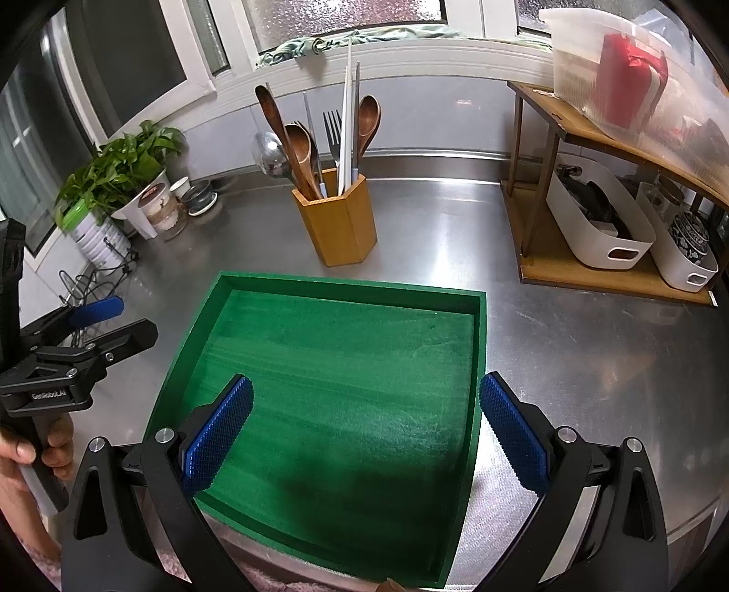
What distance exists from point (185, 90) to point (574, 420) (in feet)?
2.590

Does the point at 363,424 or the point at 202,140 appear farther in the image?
the point at 202,140

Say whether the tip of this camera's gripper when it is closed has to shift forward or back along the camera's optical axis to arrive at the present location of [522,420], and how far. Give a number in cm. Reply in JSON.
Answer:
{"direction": "back", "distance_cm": 5.3}

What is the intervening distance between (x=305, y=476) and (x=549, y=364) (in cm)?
25.7

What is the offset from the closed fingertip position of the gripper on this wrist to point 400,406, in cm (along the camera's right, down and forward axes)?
(3.1, 5.8, 10.4)

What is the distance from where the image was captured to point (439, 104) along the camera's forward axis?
13.78 inches

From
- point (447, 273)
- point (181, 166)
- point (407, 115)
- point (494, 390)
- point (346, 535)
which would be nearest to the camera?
point (494, 390)

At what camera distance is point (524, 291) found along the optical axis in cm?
29.0

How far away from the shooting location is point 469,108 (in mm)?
343

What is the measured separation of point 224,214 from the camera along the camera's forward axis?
0.508m

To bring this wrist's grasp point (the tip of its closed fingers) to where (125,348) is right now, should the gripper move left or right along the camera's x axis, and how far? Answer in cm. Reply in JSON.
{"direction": "left", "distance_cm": 13.8}

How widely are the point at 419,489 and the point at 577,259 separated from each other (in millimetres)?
334

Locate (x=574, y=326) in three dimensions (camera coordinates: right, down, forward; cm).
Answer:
(23.8, 3.0, 25.0)

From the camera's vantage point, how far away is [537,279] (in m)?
0.288

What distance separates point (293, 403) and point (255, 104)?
1.644ft

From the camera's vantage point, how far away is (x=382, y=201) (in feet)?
1.412

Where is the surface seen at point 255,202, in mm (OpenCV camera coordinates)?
(-216, -193, 508)

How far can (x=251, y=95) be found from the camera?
0.379m

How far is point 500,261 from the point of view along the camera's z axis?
322 mm

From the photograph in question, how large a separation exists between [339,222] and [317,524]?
0.999 ft

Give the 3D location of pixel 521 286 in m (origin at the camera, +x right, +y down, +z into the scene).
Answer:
(0.187, -0.016, 0.295)

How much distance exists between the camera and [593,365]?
21.9 centimetres

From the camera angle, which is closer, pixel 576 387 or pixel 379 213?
pixel 576 387

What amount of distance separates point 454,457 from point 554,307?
20.2 cm

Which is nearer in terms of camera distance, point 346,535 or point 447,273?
point 346,535

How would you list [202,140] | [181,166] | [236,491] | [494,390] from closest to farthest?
1. [494,390]
2. [236,491]
3. [202,140]
4. [181,166]

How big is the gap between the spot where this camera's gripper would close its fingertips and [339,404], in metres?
0.131
